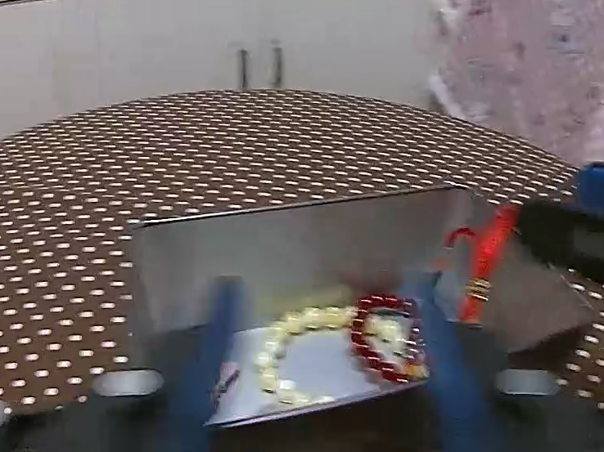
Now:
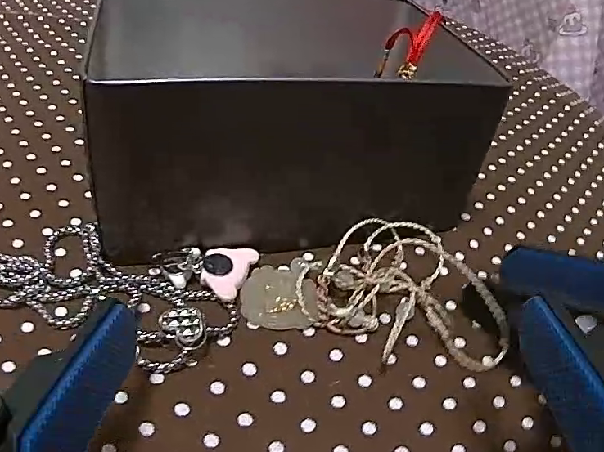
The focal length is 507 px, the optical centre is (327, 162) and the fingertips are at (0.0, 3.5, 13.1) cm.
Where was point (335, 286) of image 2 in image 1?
out of view
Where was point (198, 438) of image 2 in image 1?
out of view
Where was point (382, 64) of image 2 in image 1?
[443, 258]
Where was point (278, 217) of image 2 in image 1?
out of view
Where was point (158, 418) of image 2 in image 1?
out of view
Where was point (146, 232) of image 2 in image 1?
out of view
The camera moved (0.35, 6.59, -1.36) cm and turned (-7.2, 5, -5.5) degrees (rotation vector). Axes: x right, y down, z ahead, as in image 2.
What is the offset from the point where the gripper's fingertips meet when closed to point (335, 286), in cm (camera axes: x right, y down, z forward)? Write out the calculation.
Same point in image 1: out of view, so can't triangulate
Depth ≈ 16.5 cm
Right of the camera = (x - centre x) · depth / focal length = (335 - 327) · 16.5 / 507 = 0.3 cm
Down from the camera = (y - centre y) · depth / focal length = (286 - 162) · 16.5 / 507 = 4.0 cm
Offset = (right, down, depth) - fingertips = (0.3, 4.0, 16.5) - (0.0, 3.5, 13.1) = (0.3, 0.5, 3.4) cm
If I closed now, would that point be between the fingertips? no
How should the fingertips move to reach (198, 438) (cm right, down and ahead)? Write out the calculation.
Same point in image 1: out of view, so can't triangulate
Depth ≈ 11.3 cm
Right of the camera ≈ -3.3 cm
Down from the camera ≈ 7.1 cm
Offset = (right, down, depth) - fingertips = (-3.3, 7.1, 11.3) - (0.0, 3.5, 13.1) = (-3.3, 3.6, -1.8) cm
If I closed now, would that point be between the fingertips? no
